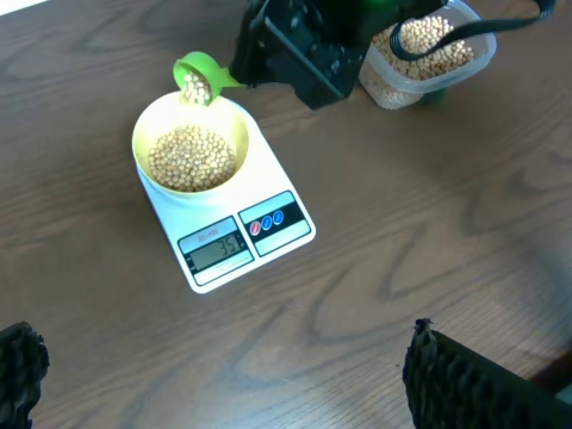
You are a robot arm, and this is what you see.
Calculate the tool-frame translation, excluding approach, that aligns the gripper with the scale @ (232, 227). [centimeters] Right: 0.4 centimeters, down: 12.6 centimeters.
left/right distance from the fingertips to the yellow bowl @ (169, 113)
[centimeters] Left: 6.4 centimeters.
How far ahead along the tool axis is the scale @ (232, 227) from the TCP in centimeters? 30.3 centimeters.
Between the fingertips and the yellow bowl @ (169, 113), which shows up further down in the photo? The fingertips.
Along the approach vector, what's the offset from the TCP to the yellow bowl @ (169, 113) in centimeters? 34.8 centimeters.
